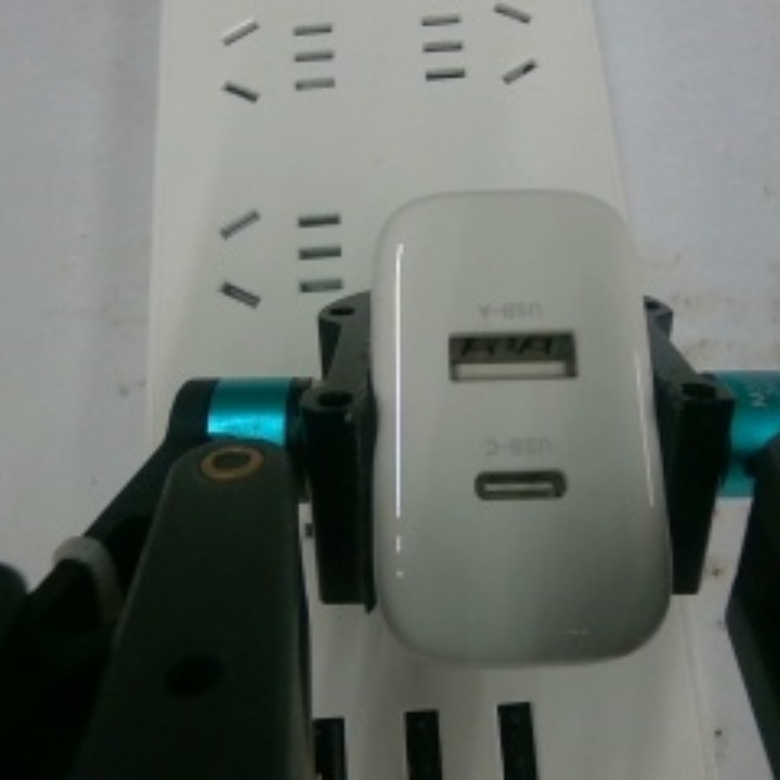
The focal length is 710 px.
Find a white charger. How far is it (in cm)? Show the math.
Position in the image: (521, 495)
Opposite edges: (503, 191), (528, 662)
Apparent size = √((528 − 503)² + (662 − 191)²) = 472 px
Actual size ≈ 6.3 cm
Depth = focal length × actual size / apparent size = 710 × 6.3 / 472 = 9.5 cm
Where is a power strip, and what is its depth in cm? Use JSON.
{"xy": [352, 105], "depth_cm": 13.3}
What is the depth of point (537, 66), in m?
0.135
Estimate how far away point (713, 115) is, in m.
0.166
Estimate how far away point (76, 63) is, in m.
0.172
